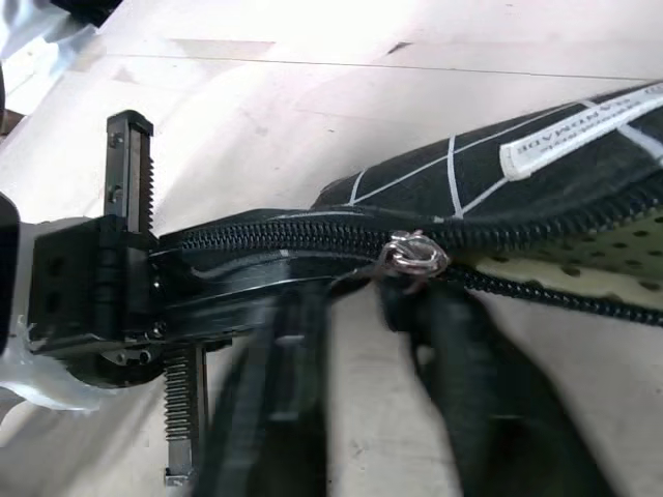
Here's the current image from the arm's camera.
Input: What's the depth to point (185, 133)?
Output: 28.4 centimeters
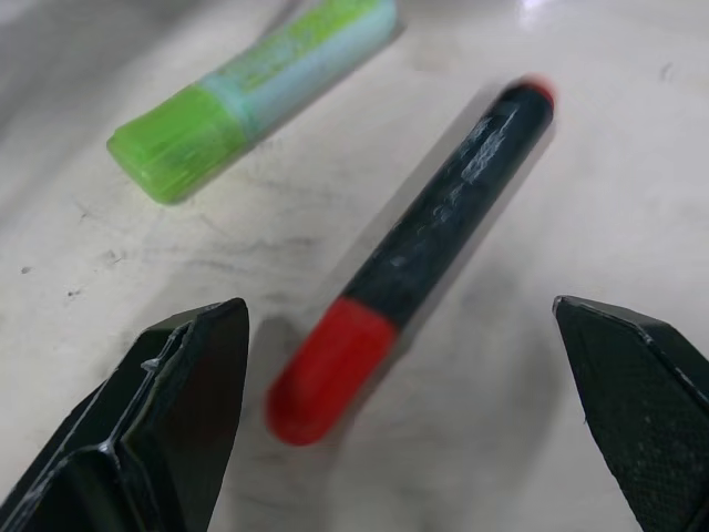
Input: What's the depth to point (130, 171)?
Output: 12.7 centimeters
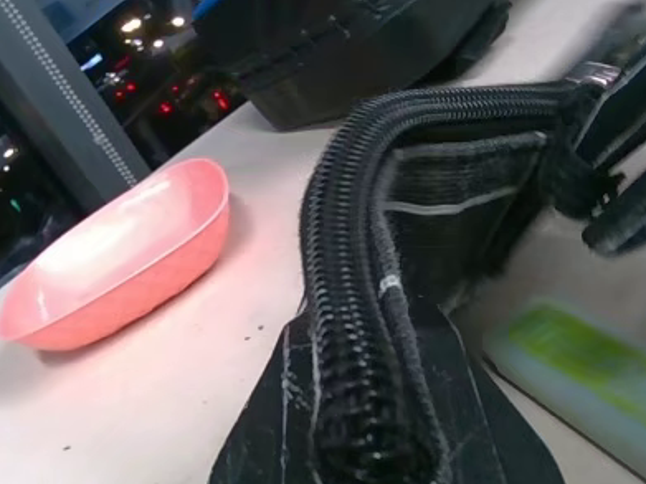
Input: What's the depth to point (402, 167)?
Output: 9.9 centimeters
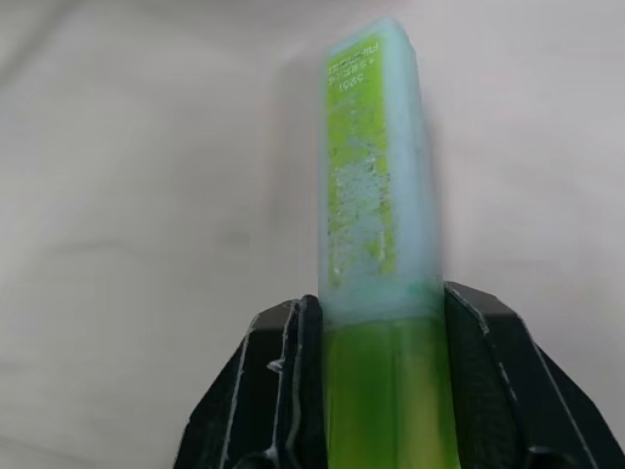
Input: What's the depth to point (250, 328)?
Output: 7.9 centimeters
